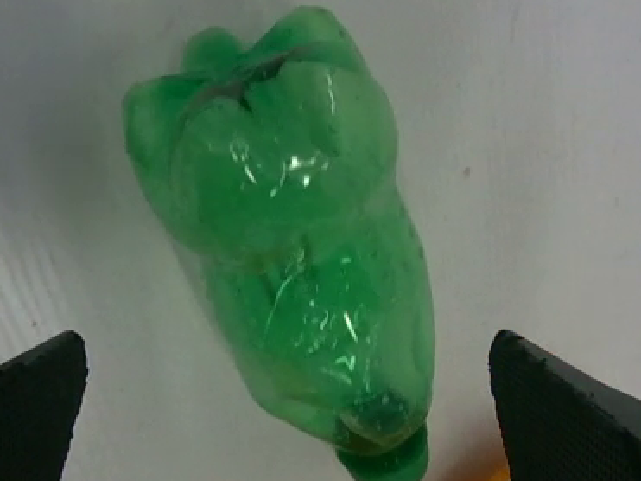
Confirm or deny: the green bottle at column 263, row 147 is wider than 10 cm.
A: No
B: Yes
A
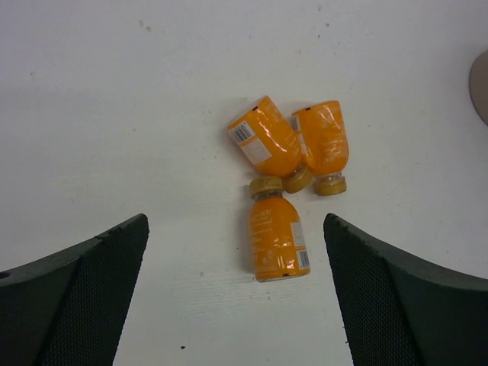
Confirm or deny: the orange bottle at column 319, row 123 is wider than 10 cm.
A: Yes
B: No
B
